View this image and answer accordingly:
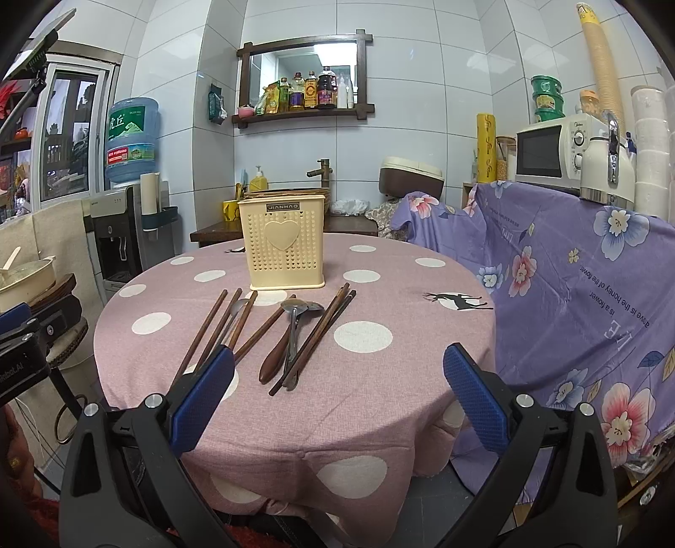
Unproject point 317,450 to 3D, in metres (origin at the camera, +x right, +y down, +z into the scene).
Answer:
(-0.017, 0.138, 0.165)

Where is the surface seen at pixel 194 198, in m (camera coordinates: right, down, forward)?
(-0.642, -0.329, 1.000)

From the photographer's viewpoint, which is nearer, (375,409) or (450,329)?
(375,409)

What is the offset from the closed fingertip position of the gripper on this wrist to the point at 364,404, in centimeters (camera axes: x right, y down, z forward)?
(2.2, 7.9, 7.7)

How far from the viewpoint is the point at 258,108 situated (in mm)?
1113

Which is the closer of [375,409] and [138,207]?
[375,409]

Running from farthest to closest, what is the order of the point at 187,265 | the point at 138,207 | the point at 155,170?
the point at 155,170 > the point at 138,207 > the point at 187,265

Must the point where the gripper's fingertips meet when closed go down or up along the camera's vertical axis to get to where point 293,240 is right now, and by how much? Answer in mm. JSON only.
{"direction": "up", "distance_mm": 87}

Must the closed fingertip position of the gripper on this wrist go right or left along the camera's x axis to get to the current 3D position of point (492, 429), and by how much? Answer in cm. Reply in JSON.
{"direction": "right", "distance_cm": 4.8}

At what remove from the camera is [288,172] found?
1312 mm

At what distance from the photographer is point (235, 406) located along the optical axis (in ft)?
0.65

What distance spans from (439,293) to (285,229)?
0.902 ft

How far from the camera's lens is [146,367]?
22.3 cm

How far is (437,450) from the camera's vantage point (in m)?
0.23

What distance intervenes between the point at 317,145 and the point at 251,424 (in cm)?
133.2

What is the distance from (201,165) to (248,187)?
324 millimetres

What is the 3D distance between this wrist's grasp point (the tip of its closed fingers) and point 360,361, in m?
0.15

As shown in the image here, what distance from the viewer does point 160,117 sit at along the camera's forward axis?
86.1cm

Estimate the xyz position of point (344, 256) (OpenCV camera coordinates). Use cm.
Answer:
(1.5, -3.6, 61.7)

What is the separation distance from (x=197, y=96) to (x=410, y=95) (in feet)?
3.48

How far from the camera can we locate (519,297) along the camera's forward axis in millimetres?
628

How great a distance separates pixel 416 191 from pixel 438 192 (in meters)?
0.11

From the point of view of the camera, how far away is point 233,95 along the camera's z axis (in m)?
1.14

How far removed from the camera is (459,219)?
2.840ft

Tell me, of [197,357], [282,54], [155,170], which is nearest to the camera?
[197,357]

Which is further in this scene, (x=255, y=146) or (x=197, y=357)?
(x=255, y=146)

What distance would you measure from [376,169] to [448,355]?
1.30 m
